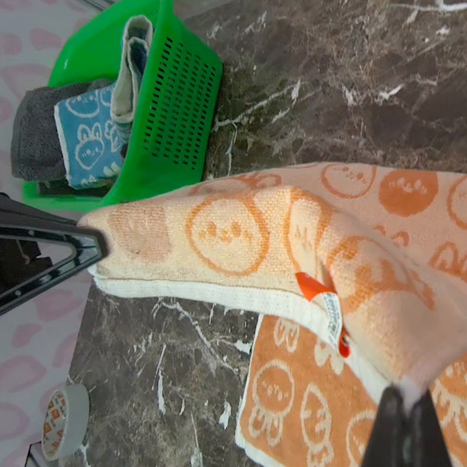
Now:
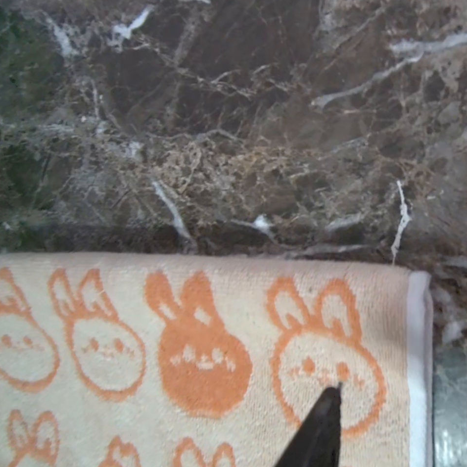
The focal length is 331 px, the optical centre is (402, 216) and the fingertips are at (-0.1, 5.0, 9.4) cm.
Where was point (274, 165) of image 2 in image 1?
[459, 167]
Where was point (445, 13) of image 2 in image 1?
out of view
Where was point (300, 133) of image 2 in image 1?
out of view
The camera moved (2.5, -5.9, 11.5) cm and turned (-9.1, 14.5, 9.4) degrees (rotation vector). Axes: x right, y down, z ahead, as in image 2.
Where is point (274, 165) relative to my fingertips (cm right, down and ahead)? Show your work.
In image 1: (459, 167)
Lens distortion: small
Corrected for the turn = (459, 167) rotated by (9.1, -14.5, -9.4) degrees = (362, 110)
Shift in x = 362 − 274 = 88 px
Pixels from centre = 362 − 402 = -40 px
Depth = (focal length × move right − pixels from centre × move ahead) ÷ shift = (331 × 2.5 − (-40) × 11.5) ÷ 88 = (827.5 − (-460)) ÷ 88 = 1287.5 ÷ 88 = 14.6 cm
Right of the camera ≈ -5.7 cm
Down from the camera ≈ -2.1 cm
Offset = (right, down, depth) − fingertips = (-5.7, -2.1, 14.6) − (-0.1, 5.0, 9.4) = (-5.6, -7.1, 5.2) cm
If I closed now, would that point be between the fingertips? no
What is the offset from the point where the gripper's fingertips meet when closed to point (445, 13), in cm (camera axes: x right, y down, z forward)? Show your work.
In image 1: out of view, so can't triangulate
Depth ≈ 12.0 cm
Right of the camera ≈ 1.5 cm
Down from the camera ≈ -6.9 cm
Offset = (right, down, depth) − fingertips = (1.5, -6.9, 12.0) − (-0.1, 5.0, 9.4) = (1.6, -11.9, 2.6) cm
If I closed now, would that point be between the fingertips? no
